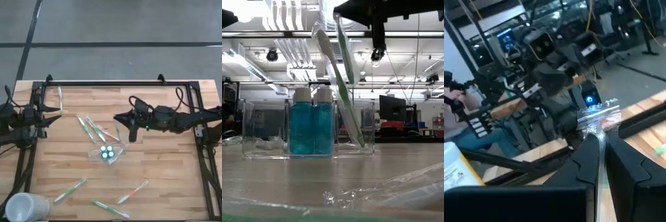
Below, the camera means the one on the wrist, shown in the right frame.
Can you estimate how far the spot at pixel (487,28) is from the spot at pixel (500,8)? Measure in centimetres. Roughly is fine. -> 52 centimetres.
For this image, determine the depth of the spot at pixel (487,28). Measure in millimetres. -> 4602 millimetres.
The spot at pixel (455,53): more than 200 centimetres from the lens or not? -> Yes.
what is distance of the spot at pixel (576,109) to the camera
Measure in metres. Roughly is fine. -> 0.55 metres.
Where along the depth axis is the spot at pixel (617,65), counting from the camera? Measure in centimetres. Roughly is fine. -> 432 centimetres.
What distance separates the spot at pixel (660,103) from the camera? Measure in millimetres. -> 623 millimetres.
